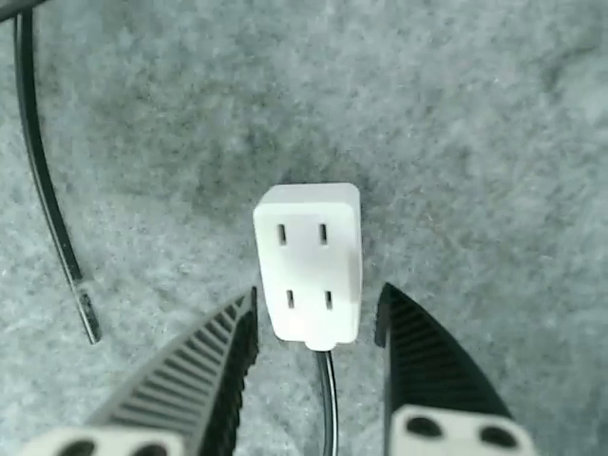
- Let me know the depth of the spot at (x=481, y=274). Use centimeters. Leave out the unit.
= 14.8
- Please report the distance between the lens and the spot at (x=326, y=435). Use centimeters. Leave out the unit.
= 17.3
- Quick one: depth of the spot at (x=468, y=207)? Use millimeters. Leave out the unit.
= 141
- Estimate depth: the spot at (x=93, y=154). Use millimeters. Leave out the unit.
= 145
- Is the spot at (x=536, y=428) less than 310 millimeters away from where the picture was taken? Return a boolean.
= True
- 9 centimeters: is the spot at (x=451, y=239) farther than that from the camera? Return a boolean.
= True
